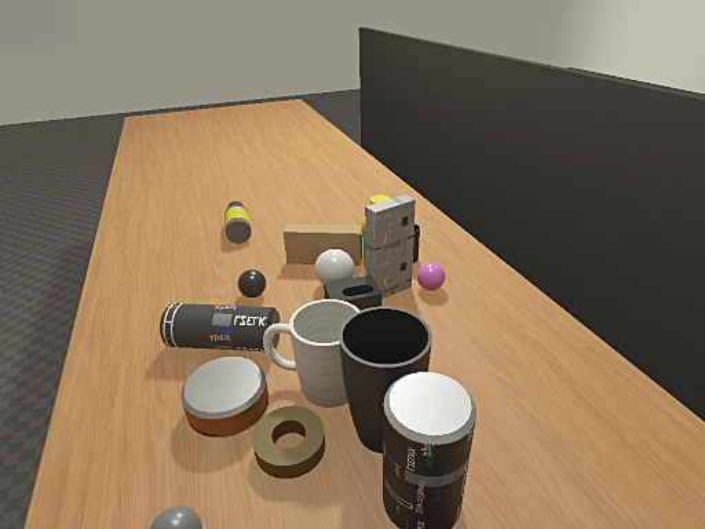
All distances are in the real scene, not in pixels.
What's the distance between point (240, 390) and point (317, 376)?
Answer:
7.9 cm
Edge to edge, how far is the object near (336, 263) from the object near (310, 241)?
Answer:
2.7 cm
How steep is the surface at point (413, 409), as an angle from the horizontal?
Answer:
0 deg
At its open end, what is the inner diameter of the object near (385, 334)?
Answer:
7.3 cm
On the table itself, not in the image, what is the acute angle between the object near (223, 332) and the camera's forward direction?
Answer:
83 deg
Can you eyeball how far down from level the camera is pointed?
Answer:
31 deg
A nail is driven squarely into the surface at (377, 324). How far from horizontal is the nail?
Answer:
2 deg
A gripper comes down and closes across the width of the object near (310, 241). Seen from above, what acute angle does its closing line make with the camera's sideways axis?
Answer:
83 deg
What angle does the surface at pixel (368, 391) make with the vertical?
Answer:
3 deg
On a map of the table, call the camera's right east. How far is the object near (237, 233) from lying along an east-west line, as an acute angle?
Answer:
75 deg
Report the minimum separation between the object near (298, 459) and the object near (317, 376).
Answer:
1.9 cm
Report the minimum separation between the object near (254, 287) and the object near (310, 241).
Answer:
7.2 cm
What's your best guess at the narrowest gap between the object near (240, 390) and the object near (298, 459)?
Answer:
1.2 cm
